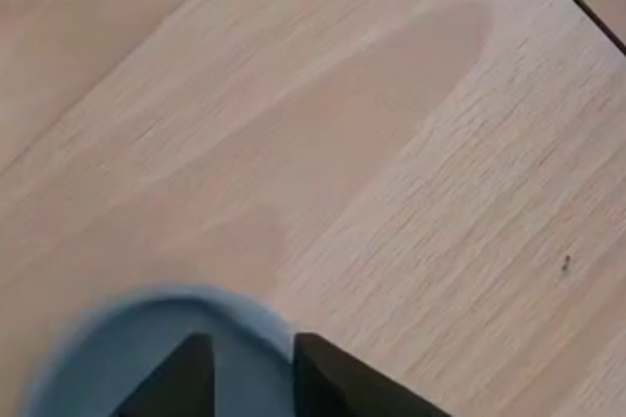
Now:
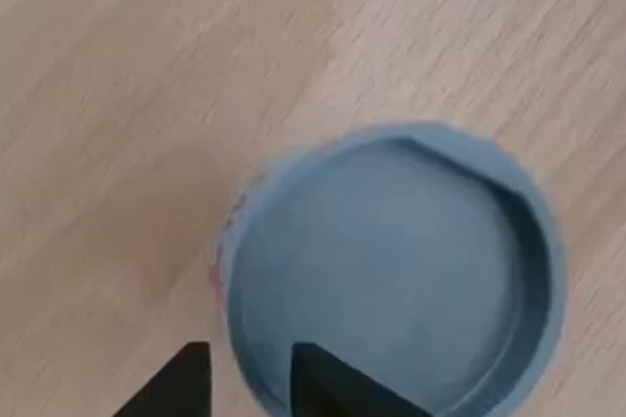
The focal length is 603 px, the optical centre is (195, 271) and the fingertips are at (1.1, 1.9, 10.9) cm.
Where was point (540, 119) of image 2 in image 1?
[449, 360]
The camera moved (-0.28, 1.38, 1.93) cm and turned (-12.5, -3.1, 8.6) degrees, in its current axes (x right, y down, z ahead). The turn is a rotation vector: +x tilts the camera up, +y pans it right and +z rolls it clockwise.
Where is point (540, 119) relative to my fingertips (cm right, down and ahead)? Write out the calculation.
Match in image 1: (449, 360)
Lens distortion: small
Without the rotation = (449, 360) rotated by (12.5, 3.1, -8.6) degrees = (489, 186)
Parallax in y = 186 - 119 = 67 px
Pixels from centre = 186 - 271 = -85 px
Depth = (focal length × move down - pixels from centre × move ahead) / parallax = (603 × 1.38 - (-85) × 1.93) / 67 = (832.14 - (-164.05)) / 67 = 996.19 / 67 = 14.9 cm
Right of the camera = (x - centre x) × depth / focal length = (540 - 195) × 14.9 / 603 = 8.5 cm
Down from the camera = (y - centre y) × depth / focal length = (119 - 271) × 14.9 / 603 = -3.8 cm
From the fingertips = (right, down, depth) - fingertips = (8.5, -3.8, 14.9) - (1.1, 1.9, 10.9) = (7.4, -5.7, 4.0) cm
Between the fingers? no
